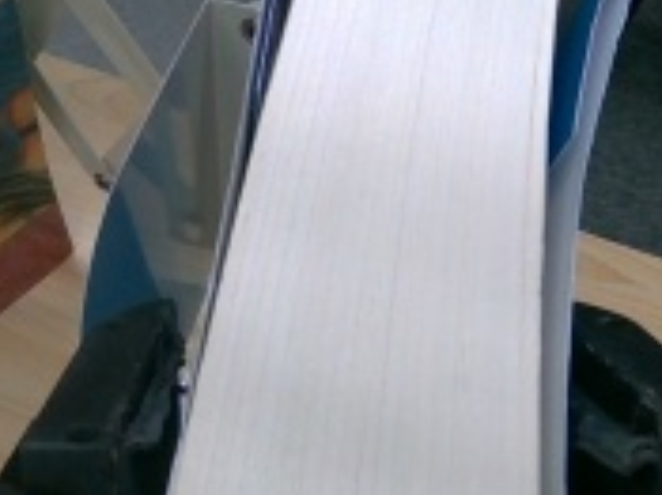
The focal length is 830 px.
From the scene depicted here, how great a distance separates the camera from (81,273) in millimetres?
348

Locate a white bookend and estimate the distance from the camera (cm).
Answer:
(175, 164), 22.2 cm

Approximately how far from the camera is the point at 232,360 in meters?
0.075

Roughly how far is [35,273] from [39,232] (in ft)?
0.076

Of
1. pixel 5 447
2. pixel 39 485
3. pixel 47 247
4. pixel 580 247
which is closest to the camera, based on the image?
pixel 39 485

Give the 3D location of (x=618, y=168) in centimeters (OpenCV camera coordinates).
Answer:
(44.0, -12.0, 130.0)

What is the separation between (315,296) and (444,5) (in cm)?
3.7

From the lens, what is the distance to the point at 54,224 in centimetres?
33.0

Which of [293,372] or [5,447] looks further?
[5,447]

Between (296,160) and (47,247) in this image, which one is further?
(47,247)

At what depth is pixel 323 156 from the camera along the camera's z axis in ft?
0.278

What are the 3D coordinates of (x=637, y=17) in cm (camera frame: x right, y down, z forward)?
(52.9, -39.8, 148.2)

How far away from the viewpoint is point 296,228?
0.081 meters

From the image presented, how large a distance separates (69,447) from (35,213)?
0.870ft

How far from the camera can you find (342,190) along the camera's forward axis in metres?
0.083

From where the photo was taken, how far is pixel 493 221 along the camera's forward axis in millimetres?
81

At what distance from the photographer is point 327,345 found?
7.6cm

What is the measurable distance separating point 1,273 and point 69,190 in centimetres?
6.3
